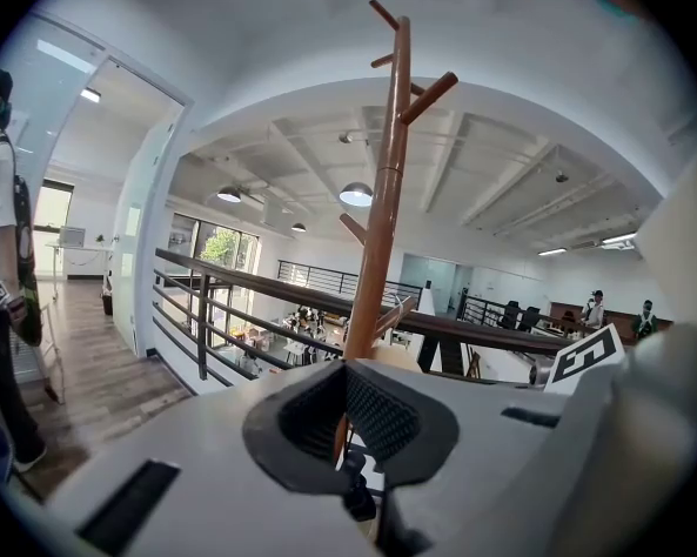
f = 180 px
- How far is the point at (427, 328) to the rack at (384, 198)?
- 0.58 m.
- What's the camera depth reading for the rack at (384, 198)?
- 0.19 m.
- Find the depth of the point at (489, 295).
- 5.03 m.
- What is the distance between the camera and the point at (218, 163)?
- 3.40 m.
- Is the point at (427, 328) less than 1.3 m from the camera? True or false?
- True.
- Find the real distance, not the image one, between the point at (218, 163) and the point at (426, 263).
- 7.00 m.
- So how far away from us is the point at (223, 212) in this picture?
- 4.24 m.
